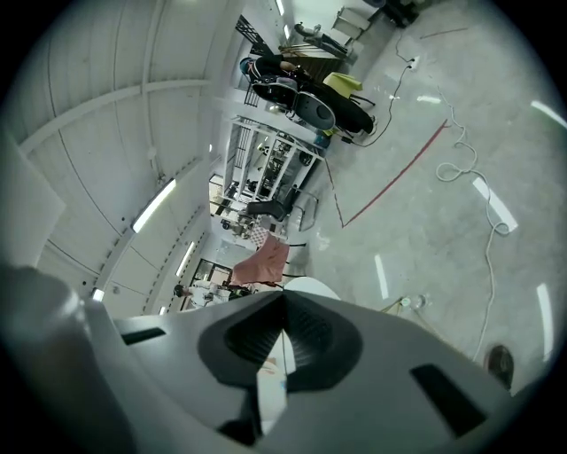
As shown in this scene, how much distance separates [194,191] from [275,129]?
2.715 metres

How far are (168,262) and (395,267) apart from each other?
4375 mm

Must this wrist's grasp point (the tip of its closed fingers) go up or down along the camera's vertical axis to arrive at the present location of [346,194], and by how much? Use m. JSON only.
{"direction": "up", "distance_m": 0.354}

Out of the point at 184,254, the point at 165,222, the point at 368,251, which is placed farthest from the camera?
the point at 184,254

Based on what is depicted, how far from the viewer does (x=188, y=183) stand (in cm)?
284.8

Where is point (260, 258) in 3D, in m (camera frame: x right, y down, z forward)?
(-0.258, 0.390, 1.456)

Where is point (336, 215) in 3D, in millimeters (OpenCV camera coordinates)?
(560, -84, 1374)

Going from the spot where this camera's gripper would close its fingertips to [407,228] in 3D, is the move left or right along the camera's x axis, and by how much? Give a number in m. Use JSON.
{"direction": "right", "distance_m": 0.705}

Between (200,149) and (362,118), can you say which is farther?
(200,149)

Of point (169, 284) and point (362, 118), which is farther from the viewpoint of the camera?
point (169, 284)

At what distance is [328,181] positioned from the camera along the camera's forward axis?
1.803 meters

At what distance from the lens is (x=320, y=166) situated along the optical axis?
7.528ft

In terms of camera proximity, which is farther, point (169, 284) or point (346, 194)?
point (169, 284)

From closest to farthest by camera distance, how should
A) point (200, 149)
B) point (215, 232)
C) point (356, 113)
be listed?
point (356, 113), point (200, 149), point (215, 232)

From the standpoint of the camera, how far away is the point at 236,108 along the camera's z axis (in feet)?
6.837

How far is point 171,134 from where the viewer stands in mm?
1661

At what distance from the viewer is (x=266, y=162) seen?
246.4 cm

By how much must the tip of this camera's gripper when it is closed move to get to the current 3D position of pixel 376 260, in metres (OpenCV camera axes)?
(0.601, 0.183, 0.640)

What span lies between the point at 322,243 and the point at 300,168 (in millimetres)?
2204

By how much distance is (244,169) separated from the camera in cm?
261.5

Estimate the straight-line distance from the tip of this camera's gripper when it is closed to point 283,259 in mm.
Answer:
1539

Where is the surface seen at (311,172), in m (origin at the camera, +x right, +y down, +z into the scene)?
(0.585, -1.092, 2.711)

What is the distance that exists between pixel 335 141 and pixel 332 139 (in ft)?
0.596

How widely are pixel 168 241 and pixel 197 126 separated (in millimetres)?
2824

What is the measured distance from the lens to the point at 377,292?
2.116 ft

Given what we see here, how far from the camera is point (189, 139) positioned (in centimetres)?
220.9

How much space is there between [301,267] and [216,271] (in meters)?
4.148
